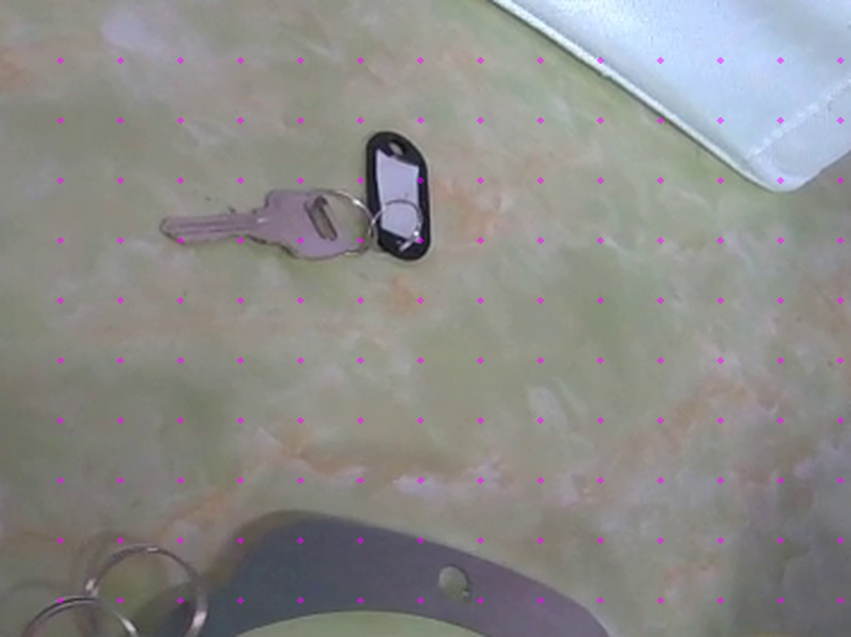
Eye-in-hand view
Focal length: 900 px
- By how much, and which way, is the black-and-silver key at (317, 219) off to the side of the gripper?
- left: 11 mm
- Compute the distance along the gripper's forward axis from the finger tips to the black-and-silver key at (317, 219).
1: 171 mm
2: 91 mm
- 1
